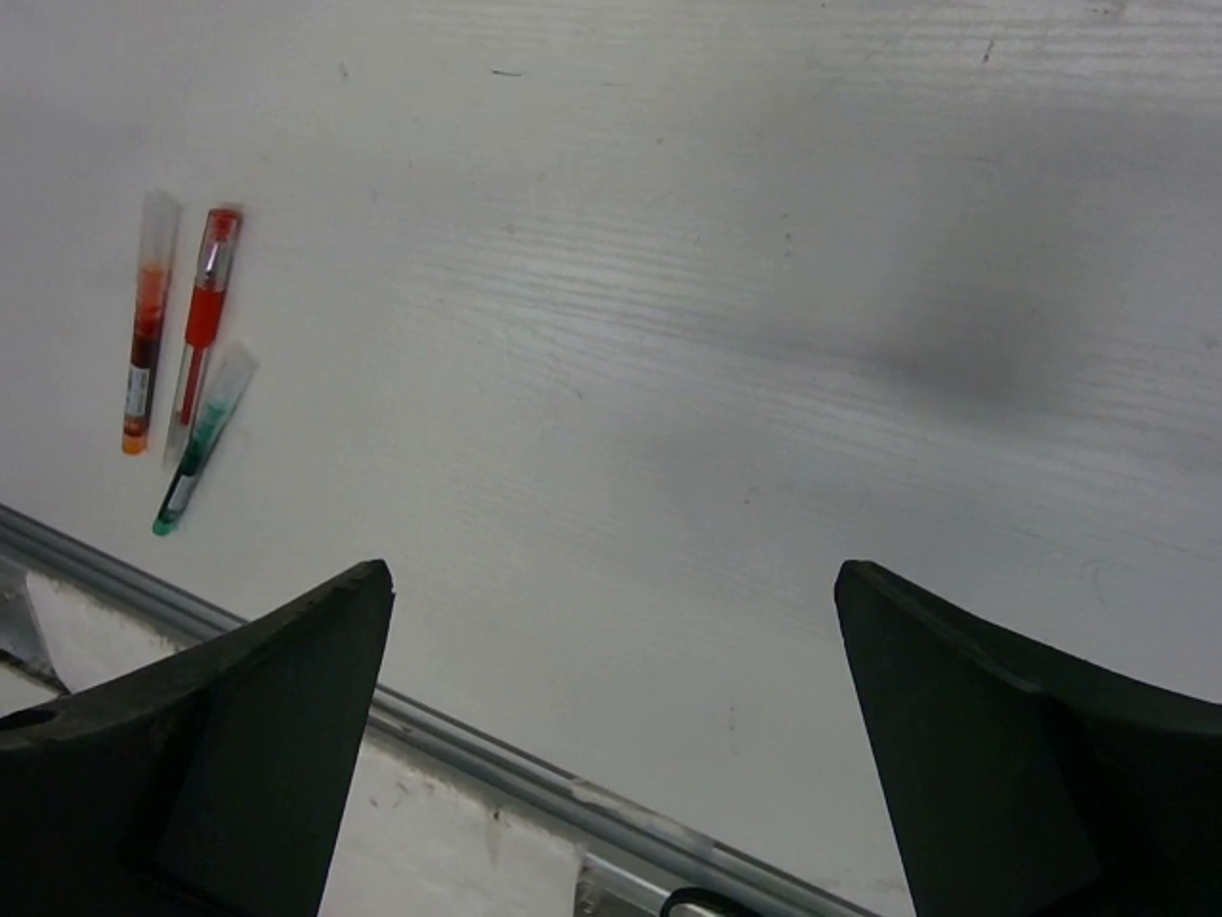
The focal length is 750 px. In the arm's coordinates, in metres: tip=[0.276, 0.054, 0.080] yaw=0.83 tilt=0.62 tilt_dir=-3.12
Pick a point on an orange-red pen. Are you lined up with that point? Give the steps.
Orange-red pen: pixel (144, 325)
Going straight down, the gripper lands at: (749, 427)
Gap right in the picture ~ -0.271 m
Gap up in the picture ~ 0.007 m
Picture right, in the arm's axes = (cos(yaw), sin(yaw)) = (cos(0.83), sin(0.83)) = (0.675, 0.738)
Picture up, in the arm's axes = (-sin(yaw), cos(yaw)) = (-0.738, 0.675)
Move = gap right * picture right + gap up * picture up = -0.271 * (0.675, 0.738) + 0.007 * (-0.738, 0.675) = (-0.188, -0.195) m
New position = tip + move = (0.276, 0.054) + (-0.188, -0.195) = (0.088, -0.141) m
Distance to move = sqrt((-0.188)**2 + (-0.195)**2) = 0.271 m
Lined up (within 0.02 m)? 0.271 >= 0.02, so no
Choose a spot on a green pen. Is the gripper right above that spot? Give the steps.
Green pen: pixel (203, 440)
Going straight down, the gripper lands at: (749, 427)
Gap right in the picture ~ -0.250 m
Gap up in the picture ~ -0.043 m
Picture right, in the arm's axes = (cos(yaw), sin(yaw)) = (cos(0.83), sin(0.83)) = (0.675, 0.738)
Picture up, in the arm's axes = (-sin(yaw), cos(yaw)) = (-0.738, 0.675)
Move = gap right * picture right + gap up * picture up = -0.250 * (0.675, 0.738) + (-0.043) * (-0.738, 0.675) = (-0.137, -0.214) m
New position = tip + move = (0.276, 0.054) + (-0.137, -0.214) = (0.139, -0.160) m
Distance to move = sqrt((-0.137)**2 + (-0.214)**2) = 0.254 m
Lined up (within 0.02 m)? 0.254 >= 0.02, so no
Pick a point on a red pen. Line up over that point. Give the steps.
Red pen: pixel (207, 308)
Going straight down, the gripper lands at: (749, 427)
Gap right in the picture ~ -0.227 m
Gap up in the picture ~ 0.019 m
Picture right, in the arm's axes = (cos(yaw), sin(yaw)) = (cos(0.83), sin(0.83)) = (0.675, 0.738)
Picture up, in the arm's axes = (-sin(yaw), cos(yaw)) = (-0.738, 0.675)
Move = gap right * picture right + gap up * picture up = -0.227 * (0.675, 0.738) + 0.019 * (-0.738, 0.675) = (-0.167, -0.155) m
New position = tip + move = (0.276, 0.054) + (-0.167, -0.155) = (0.109, -0.101) m
Distance to move = sqrt((-0.167)**2 + (-0.155)**2) = 0.228 m
Lined up before the move (within 0.02 m)? 0.228 >= 0.02, so no
